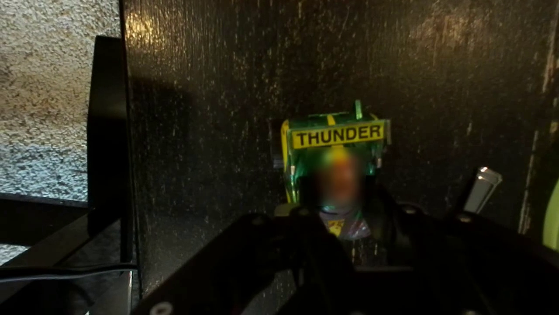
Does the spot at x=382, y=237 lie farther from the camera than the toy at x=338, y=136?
No
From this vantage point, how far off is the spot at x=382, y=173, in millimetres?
216
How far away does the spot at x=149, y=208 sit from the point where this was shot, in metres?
0.218
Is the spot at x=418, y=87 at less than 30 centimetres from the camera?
Yes
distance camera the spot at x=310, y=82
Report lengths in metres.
0.203
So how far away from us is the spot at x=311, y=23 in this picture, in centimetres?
19.6
